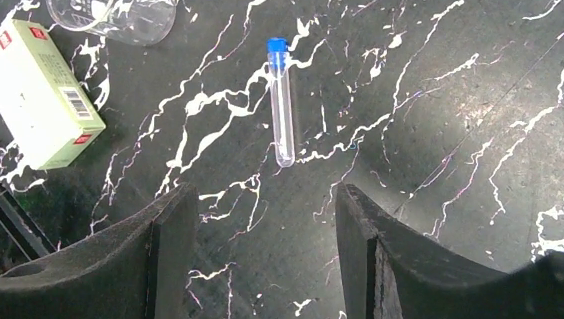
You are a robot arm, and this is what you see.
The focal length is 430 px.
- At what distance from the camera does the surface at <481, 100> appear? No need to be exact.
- about 25 cm
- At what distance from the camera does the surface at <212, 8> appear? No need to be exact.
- about 31 cm
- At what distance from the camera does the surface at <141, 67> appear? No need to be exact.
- about 34 cm
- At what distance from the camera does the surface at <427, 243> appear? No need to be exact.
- about 9 cm
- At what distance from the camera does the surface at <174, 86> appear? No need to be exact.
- about 33 cm
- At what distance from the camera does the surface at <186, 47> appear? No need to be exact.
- about 32 cm
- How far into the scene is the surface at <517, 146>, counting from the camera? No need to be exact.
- about 25 cm
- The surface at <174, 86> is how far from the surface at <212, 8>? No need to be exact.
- about 6 cm
